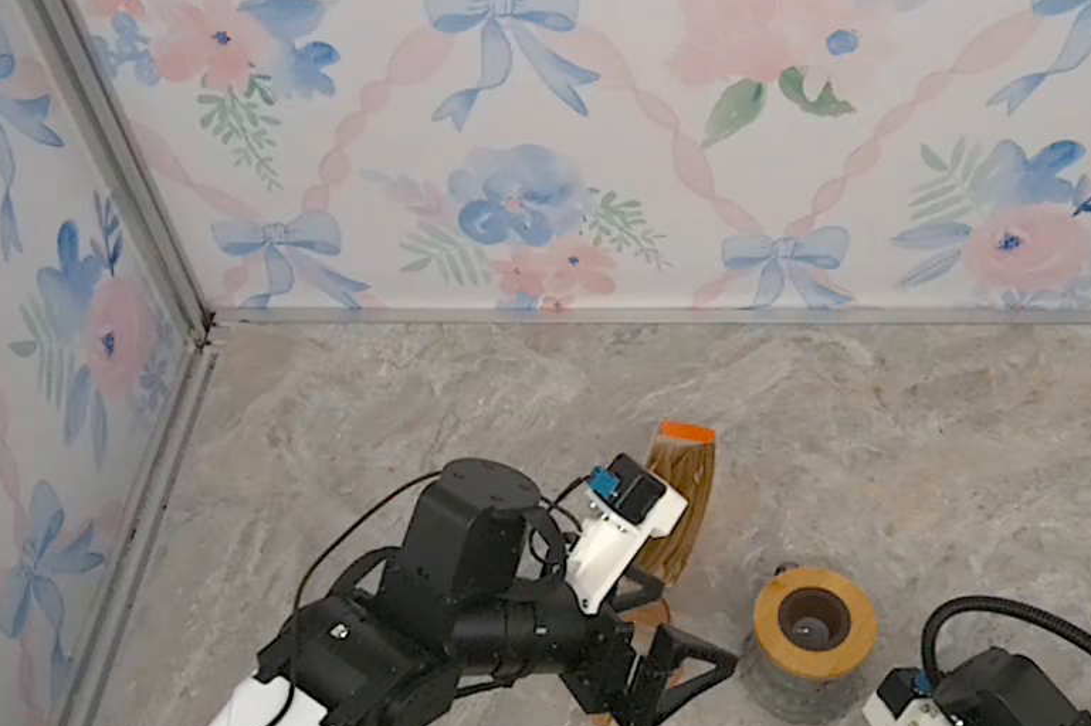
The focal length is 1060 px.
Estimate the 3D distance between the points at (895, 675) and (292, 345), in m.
0.792
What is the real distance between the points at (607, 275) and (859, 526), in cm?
42.0
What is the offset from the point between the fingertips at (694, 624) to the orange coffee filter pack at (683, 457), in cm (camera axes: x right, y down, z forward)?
0.4, -10.6, 29.0
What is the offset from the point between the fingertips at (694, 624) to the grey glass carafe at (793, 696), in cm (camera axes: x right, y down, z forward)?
9.3, 9.4, 17.7
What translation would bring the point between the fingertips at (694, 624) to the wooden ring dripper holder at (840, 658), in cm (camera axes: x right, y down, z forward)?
12.4, 5.2, 13.2
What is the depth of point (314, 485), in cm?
109.3
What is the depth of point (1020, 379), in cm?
119.9
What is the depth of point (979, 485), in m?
1.100
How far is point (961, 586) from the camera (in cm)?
102.2
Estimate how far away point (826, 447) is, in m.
1.135
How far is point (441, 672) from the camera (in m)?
0.554
